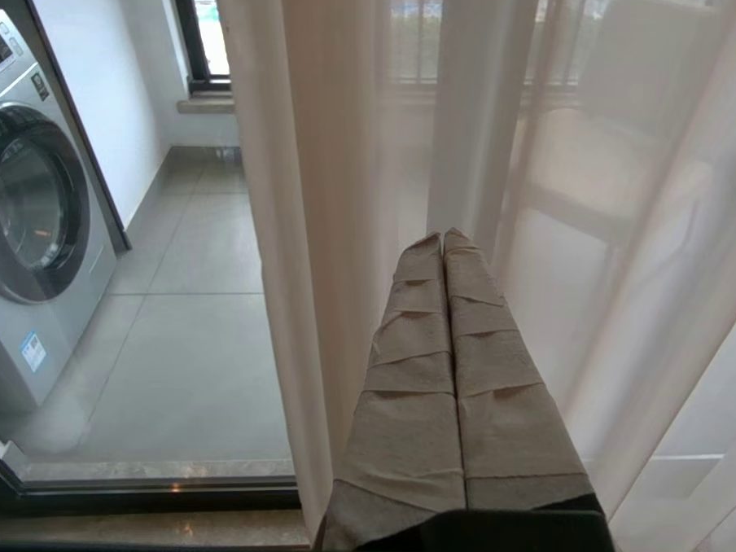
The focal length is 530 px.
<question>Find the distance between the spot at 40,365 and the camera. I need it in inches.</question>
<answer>About 52.3 inches</answer>
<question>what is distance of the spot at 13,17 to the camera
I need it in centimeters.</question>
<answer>About 126.1 centimeters</answer>
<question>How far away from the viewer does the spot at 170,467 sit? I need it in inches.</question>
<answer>About 49.1 inches</answer>
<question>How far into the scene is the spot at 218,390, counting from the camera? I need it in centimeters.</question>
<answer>About 140.1 centimeters</answer>
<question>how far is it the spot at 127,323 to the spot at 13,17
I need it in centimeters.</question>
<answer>About 81.1 centimeters</answer>
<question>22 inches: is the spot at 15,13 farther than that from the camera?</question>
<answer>Yes</answer>
